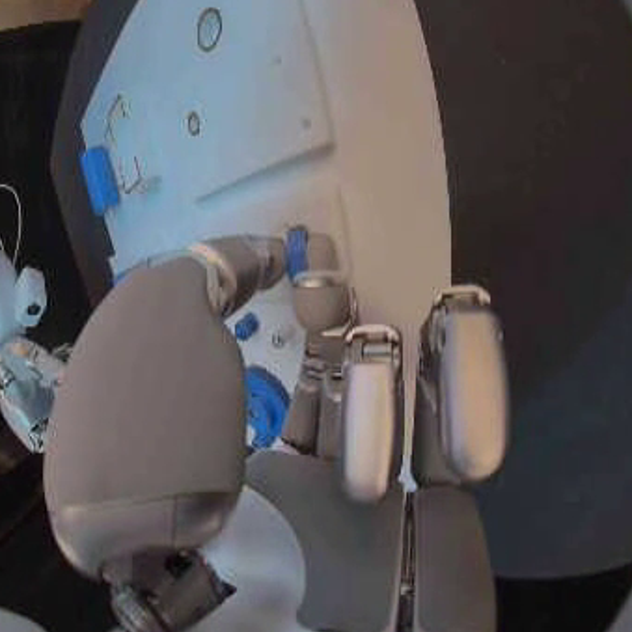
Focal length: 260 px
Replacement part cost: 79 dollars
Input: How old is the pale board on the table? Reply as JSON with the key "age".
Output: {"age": "can't tell from the photo"}
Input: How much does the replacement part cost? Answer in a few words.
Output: 79 dollars
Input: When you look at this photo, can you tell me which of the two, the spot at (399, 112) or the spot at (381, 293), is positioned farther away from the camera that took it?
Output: The spot at (381, 293)
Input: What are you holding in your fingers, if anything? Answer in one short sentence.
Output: You are holding a small blue object between your thumb and a finger.
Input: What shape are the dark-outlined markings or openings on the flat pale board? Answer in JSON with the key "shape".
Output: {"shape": "round"}
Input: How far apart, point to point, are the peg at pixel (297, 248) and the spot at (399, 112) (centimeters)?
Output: 7.3 cm
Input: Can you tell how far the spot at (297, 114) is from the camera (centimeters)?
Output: 11.2 cm
